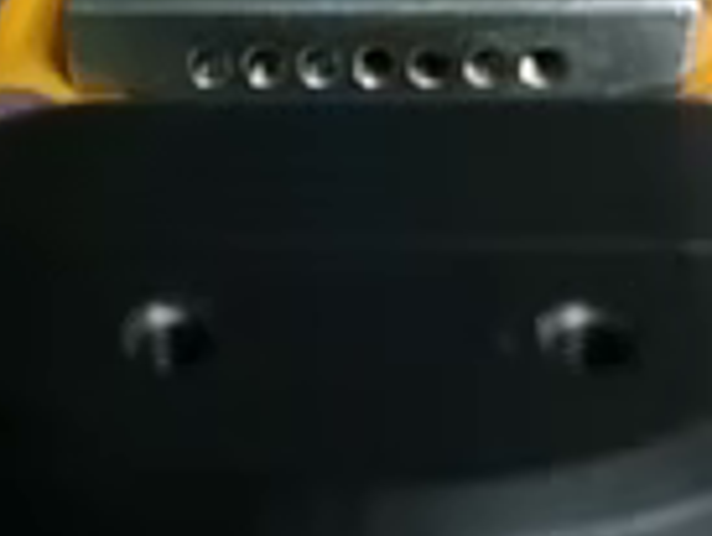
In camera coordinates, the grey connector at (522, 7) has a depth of 11.5 centimetres.
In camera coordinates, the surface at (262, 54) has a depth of 11.9 centimetres.
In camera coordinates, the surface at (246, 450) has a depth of 7.1 centimetres.
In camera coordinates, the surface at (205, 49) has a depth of 11.8 centimetres.
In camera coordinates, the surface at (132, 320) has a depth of 7.8 centimetres.
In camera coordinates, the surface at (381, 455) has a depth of 7.1 centimetres.
